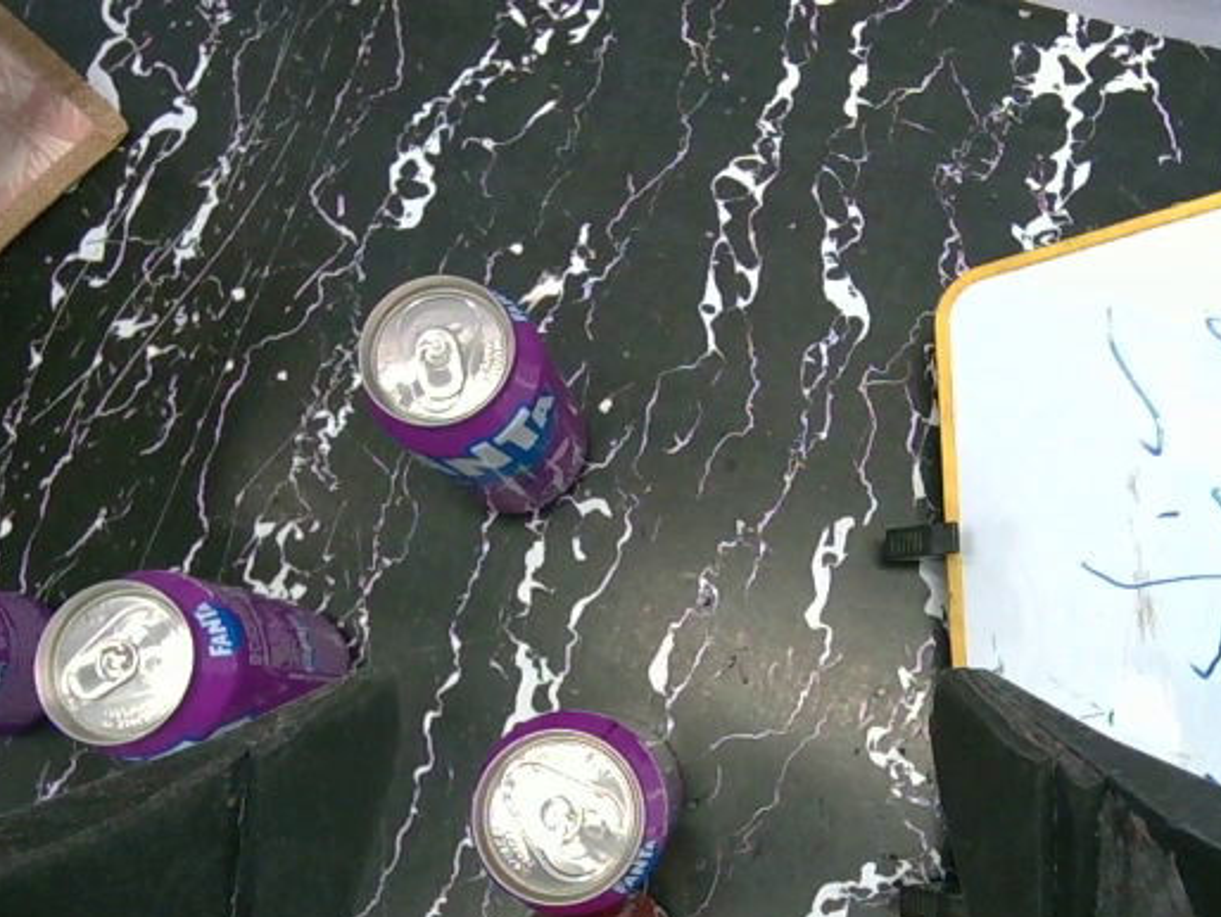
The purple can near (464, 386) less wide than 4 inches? Yep.
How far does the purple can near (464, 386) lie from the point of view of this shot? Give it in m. 0.315 meters.
